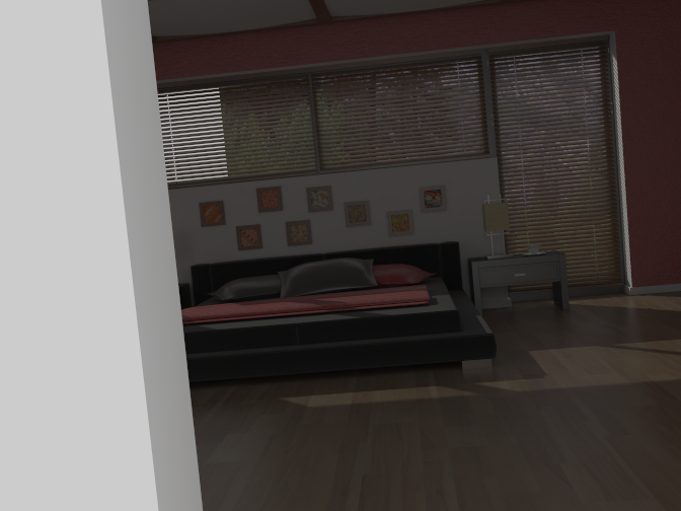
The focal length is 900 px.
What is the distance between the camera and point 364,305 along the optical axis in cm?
537

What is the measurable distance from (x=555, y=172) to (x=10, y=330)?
270 inches

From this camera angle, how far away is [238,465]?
134 inches

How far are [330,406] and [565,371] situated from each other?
1237mm

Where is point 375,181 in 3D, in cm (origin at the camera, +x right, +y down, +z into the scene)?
(28, -59, 726)

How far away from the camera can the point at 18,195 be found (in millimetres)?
1012

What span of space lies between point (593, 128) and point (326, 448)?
4761 mm

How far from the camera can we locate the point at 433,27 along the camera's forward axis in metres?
7.25

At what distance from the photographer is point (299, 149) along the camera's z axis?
24.8 feet

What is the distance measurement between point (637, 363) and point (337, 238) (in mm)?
3182

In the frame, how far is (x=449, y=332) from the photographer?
500 centimetres

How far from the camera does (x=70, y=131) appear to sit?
3.30ft

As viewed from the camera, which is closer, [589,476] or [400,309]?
[589,476]

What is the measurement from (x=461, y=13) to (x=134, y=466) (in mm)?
6686

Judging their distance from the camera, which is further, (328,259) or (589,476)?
(328,259)

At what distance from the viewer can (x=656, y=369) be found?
4433 mm

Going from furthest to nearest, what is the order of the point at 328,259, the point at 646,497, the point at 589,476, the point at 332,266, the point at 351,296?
the point at 328,259
the point at 332,266
the point at 351,296
the point at 589,476
the point at 646,497

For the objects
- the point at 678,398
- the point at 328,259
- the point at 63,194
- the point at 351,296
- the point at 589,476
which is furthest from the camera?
the point at 328,259

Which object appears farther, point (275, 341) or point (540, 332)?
point (540, 332)

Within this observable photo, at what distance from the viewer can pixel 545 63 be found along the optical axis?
7392 millimetres

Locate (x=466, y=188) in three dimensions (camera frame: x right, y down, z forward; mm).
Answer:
(1008, -538, 7219)

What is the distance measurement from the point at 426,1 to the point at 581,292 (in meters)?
2.75

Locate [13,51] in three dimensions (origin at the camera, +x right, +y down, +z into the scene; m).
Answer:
(-0.36, -0.23, 1.00)
